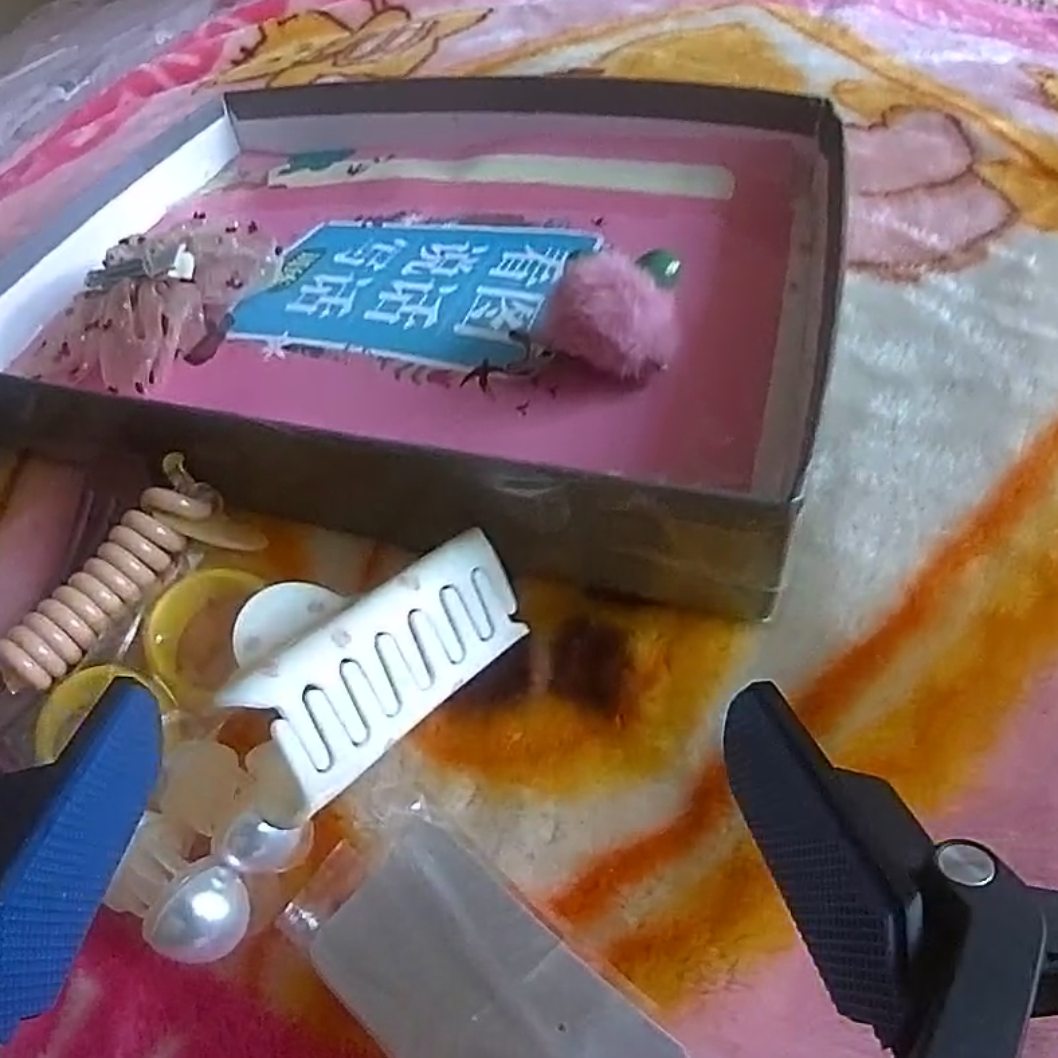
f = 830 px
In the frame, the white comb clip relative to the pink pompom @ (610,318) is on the left.
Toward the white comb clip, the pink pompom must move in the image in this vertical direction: down.
